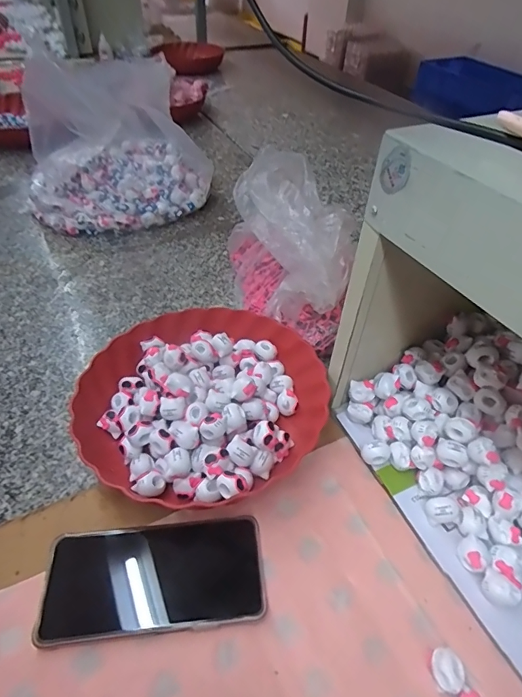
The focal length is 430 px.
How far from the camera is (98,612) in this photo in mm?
311

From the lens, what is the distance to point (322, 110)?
3.683 feet

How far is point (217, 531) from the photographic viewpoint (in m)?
0.36

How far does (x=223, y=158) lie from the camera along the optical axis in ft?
2.90

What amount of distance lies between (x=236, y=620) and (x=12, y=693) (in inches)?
5.94

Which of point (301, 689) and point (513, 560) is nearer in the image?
point (301, 689)

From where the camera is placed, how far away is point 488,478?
1.149ft

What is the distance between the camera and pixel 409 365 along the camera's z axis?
0.42 m

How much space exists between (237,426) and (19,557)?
0.20m

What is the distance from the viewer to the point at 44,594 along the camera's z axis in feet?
1.04

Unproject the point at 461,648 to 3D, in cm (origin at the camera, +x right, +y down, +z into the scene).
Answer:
(14.5, 21.6, 31.1)

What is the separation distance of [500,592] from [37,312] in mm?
560

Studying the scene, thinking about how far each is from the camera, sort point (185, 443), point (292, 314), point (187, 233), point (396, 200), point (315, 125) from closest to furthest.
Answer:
point (396, 200)
point (185, 443)
point (292, 314)
point (187, 233)
point (315, 125)

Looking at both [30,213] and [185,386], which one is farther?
[30,213]

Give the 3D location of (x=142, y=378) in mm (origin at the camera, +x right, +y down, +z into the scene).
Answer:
(-127, 32, 463)

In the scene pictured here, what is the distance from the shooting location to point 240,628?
316mm

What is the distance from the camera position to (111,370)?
444mm

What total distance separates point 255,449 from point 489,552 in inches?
7.95

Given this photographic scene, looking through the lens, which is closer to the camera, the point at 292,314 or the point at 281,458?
the point at 281,458

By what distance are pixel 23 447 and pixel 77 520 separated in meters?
0.10

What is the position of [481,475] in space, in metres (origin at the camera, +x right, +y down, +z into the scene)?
(0.181, 0.104, 0.354)

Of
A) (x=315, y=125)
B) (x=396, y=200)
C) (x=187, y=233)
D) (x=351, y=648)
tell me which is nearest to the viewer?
(x=396, y=200)

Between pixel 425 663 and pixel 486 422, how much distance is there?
19.3cm
